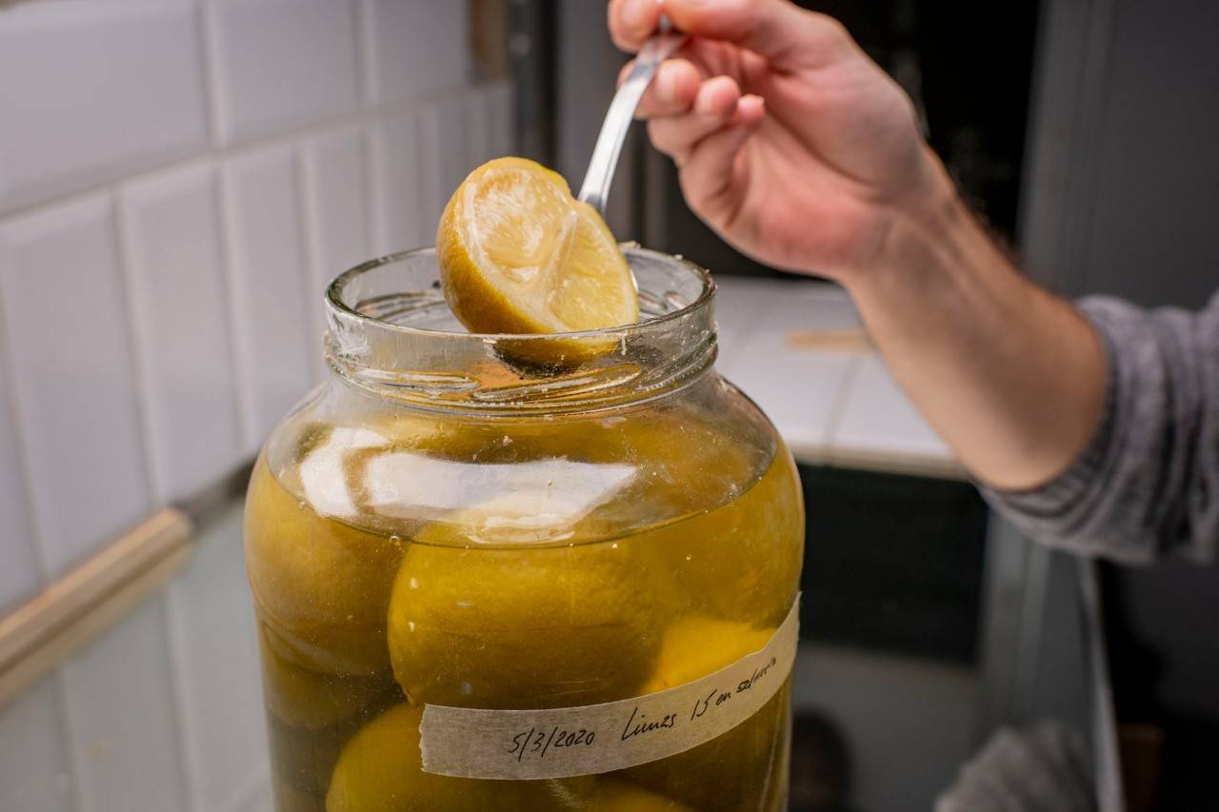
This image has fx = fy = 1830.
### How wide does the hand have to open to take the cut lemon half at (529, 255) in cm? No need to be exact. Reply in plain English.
6 centimeters wide.

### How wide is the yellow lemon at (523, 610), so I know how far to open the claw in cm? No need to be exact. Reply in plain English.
Just about 7 centimeters.

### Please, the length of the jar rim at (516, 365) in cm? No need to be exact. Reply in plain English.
That's around 10 centimeters.

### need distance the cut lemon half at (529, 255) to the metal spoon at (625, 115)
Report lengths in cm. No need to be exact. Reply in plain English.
Somewhere around 13 centimeters.

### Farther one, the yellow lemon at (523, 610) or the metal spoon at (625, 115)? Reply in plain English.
The metal spoon is the more distant one.

